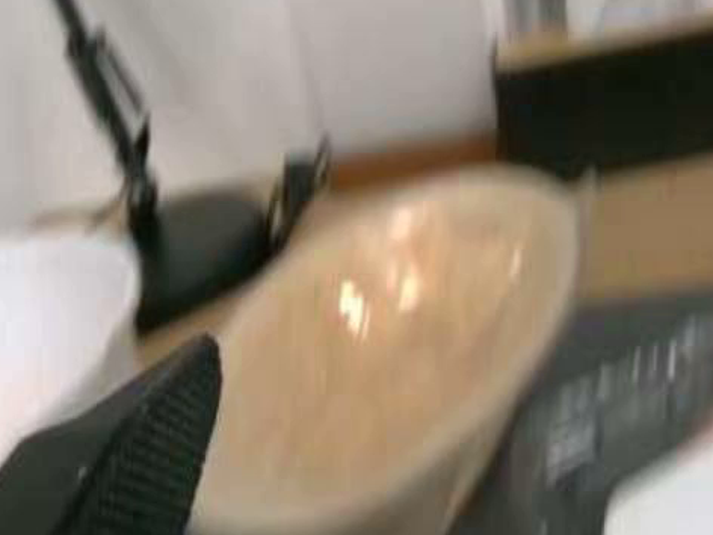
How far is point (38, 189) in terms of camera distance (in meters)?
0.78

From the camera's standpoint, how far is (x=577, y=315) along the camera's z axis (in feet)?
1.31

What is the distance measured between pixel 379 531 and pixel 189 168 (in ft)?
1.70

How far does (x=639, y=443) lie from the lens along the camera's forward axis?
0.26 meters

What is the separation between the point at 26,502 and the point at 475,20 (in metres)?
0.54

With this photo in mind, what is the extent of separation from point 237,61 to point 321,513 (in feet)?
1.64

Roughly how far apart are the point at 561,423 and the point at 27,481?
21.5 cm

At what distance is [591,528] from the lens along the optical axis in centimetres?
24.6

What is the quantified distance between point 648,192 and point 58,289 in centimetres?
37.1

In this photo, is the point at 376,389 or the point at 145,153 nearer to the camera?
the point at 376,389

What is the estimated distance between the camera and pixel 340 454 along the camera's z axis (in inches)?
12.53

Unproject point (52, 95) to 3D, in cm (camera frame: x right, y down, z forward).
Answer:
(-28.3, -12.1, 73.6)

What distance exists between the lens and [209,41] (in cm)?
68.4

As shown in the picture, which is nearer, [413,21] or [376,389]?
[376,389]

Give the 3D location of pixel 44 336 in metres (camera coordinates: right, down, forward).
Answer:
(-0.163, 0.028, 0.415)

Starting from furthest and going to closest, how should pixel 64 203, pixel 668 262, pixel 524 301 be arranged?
pixel 64 203
pixel 668 262
pixel 524 301

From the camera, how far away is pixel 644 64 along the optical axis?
1.616 feet

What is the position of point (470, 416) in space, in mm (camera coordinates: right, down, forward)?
(39, 37, 242)

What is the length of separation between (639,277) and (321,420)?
205mm

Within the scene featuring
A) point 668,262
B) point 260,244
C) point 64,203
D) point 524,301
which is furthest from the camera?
point 64,203

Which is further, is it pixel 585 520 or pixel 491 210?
pixel 491 210

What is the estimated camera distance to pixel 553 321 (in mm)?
277

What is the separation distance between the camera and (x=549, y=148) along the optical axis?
0.52 metres
